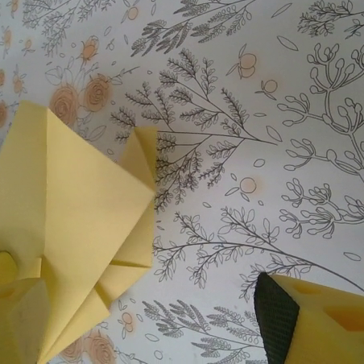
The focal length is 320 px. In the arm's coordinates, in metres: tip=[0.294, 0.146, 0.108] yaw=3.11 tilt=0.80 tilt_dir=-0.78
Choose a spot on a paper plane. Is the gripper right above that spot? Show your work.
Paper plane: pixel (63, 195)
Where the gripper would land: (259, 244)
Offset right in the picture ~ -0.092 m
Offset up in the picture ~ 0.028 m
Picture right, in the arm's axes = (cos(yaw), sin(yaw)) = (cos(3.11), sin(3.11)) = (-1.000, 0.032)
Picture up, in the arm's axes = (-sin(yaw), cos(yaw)) = (-0.032, -1.000)
Move = offset right * picture right + offset up * picture up = -0.092 * (-1.000, 0.032) + 0.028 * (-0.032, -1.000) = (0.091, -0.031) m
New position = tip + move = (0.294, 0.146) + (0.091, -0.031) = (0.385, 0.115) m
Length of the move = sqrt(0.091**2 + (-0.031)**2) = 0.096 m
Lined up (within 0.02 m)? 0.096 >= 0.02, so no
